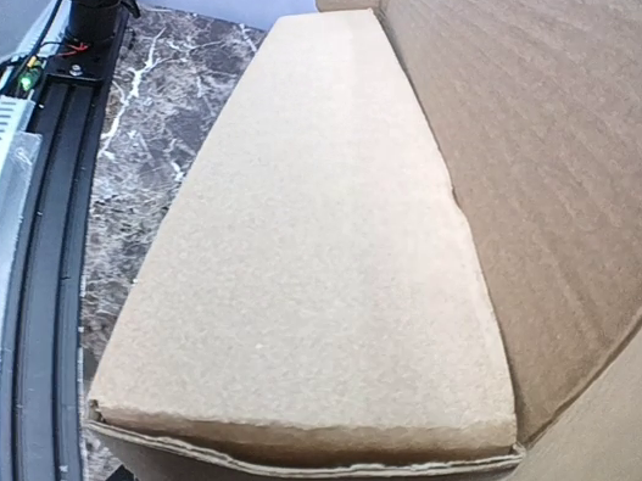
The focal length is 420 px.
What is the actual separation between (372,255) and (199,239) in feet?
0.095

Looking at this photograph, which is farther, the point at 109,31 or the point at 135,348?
the point at 109,31

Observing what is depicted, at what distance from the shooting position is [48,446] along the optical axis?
207 mm

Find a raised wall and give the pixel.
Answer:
[557,152]

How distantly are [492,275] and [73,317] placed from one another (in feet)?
0.968

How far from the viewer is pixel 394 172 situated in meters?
0.084

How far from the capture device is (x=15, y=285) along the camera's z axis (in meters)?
0.252

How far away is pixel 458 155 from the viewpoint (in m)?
0.082

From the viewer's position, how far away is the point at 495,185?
6.7 cm

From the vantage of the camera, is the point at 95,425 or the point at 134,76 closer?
the point at 95,425

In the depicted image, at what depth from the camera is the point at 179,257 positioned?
6.5cm

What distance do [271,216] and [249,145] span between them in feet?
0.084

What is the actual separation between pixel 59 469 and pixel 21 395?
0.056 meters

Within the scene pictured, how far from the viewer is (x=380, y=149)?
0.090 metres

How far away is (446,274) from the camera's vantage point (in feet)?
0.210

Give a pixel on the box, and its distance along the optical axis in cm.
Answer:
(313, 251), 6.7 cm

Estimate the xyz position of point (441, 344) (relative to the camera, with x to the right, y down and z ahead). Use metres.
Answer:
(0.017, 0.014, 0.055)

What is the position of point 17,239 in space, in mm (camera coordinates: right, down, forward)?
(-241, -1, 272)

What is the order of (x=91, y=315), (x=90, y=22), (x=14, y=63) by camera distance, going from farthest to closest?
(x=90, y=22), (x=14, y=63), (x=91, y=315)
